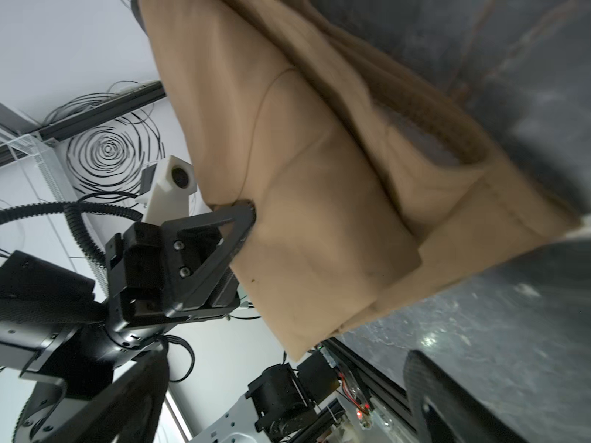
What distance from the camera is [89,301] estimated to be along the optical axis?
19.9 centimetres

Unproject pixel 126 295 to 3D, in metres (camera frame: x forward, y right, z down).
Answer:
(0.163, -0.113, 0.046)

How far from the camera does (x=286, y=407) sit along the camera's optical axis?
35.8 centimetres

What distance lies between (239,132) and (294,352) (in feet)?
0.37

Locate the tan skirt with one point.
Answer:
(323, 229)

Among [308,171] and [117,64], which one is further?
[117,64]

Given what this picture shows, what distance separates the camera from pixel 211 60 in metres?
0.12

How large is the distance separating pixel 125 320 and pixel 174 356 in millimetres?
639

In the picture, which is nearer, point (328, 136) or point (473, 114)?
point (473, 114)

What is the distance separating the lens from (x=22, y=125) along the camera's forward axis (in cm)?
62.5

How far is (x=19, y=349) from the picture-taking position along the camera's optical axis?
174mm

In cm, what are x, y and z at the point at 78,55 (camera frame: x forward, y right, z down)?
(56.2, -50.9, -36.2)

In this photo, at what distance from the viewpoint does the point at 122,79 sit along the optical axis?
0.68m

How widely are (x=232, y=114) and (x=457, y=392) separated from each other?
0.440 ft

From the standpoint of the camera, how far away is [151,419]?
8.1 centimetres

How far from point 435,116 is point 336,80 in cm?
3.7

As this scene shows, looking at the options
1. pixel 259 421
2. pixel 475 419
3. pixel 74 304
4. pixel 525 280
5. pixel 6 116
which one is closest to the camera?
pixel 475 419

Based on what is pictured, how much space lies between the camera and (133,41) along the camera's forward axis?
0.60 metres
